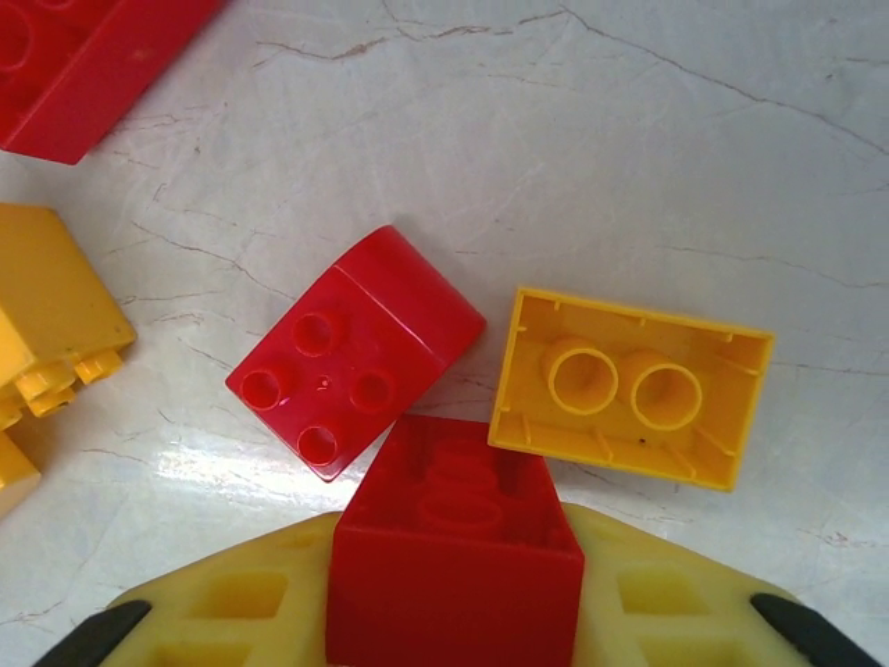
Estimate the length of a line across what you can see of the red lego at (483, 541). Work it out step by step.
Physical size ≈ 3.1 cm
Opposite edges: (334, 541), (575, 541)
Apparent size = 575 − 334 = 241 px
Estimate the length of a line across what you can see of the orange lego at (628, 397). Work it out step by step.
Physical size ≈ 3.1 cm
Opposite edges: (615, 466), (646, 310)
Apparent size = √((646 − 615)² + (466 − 310)²) = 159 px
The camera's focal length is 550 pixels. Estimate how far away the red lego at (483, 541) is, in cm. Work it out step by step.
Depth = focal length × physical size ÷ apparent size = 550 × 3.1 ÷ 241 = 7.1 cm
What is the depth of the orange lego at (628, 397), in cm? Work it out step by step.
Depth = focal length × physical size ÷ apparent size = 550 × 3.1 ÷ 159 = 10.7 cm
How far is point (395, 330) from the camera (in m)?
0.112
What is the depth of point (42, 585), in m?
0.150
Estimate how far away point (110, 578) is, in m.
0.147
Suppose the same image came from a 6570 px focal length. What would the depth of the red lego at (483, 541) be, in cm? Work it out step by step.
Depth = focal length × physical size ÷ apparent size = 6570 × 3.1 ÷ 241 = 84.5 cm
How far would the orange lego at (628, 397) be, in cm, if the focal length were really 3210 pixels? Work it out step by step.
Depth = focal length × physical size ÷ apparent size = 3210 × 3.1 ÷ 159 = 62.6 cm
